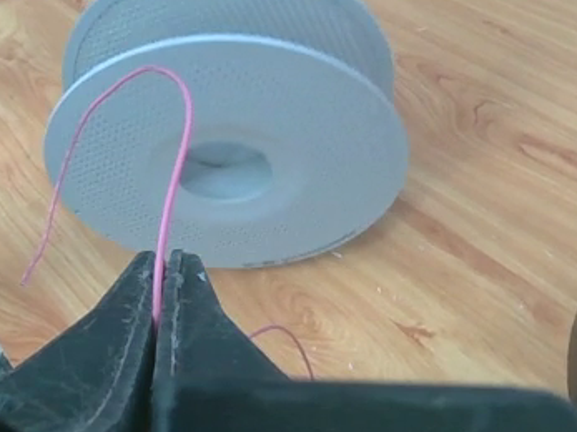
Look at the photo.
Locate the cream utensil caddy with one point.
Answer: no cream utensil caddy in this image
Which object, the spot at pixel (107, 152) or the spot at pixel (471, 152), has more distance to the camera?
Answer: spot at pixel (471, 152)
